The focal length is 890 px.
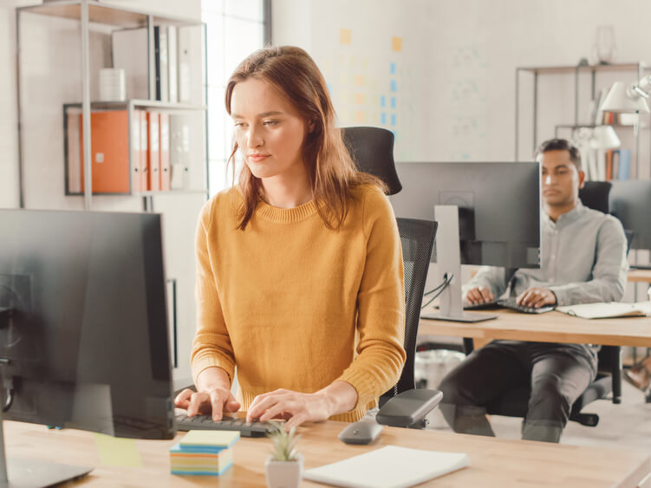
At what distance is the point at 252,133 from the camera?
5.69ft

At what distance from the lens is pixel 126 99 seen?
371 centimetres

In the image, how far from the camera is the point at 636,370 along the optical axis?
4.37 m

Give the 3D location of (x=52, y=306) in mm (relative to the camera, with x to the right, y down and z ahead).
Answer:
(-385, 88, 1254)

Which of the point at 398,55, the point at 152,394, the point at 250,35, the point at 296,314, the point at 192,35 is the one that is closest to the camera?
the point at 152,394

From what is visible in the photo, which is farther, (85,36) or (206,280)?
(85,36)

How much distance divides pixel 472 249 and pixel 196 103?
1.77 metres

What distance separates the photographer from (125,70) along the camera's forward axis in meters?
3.75

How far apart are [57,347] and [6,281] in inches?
5.2

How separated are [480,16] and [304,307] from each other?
4746 millimetres

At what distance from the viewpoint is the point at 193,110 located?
399cm

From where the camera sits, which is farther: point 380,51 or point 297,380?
point 380,51

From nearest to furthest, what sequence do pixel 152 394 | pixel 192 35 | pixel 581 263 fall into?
pixel 152 394 < pixel 581 263 < pixel 192 35

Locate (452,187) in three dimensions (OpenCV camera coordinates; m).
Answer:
(0.42, -0.19, 2.93)

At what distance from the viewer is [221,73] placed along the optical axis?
4.78m

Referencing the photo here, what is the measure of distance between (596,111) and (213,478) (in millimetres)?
4848

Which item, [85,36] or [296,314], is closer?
[296,314]

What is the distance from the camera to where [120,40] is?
3713 mm

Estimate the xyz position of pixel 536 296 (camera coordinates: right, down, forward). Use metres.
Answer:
(0.72, 0.18, 3.05)

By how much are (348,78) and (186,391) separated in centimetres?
387

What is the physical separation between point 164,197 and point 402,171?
149 centimetres

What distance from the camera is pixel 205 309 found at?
1852 millimetres

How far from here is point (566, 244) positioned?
3.34 meters
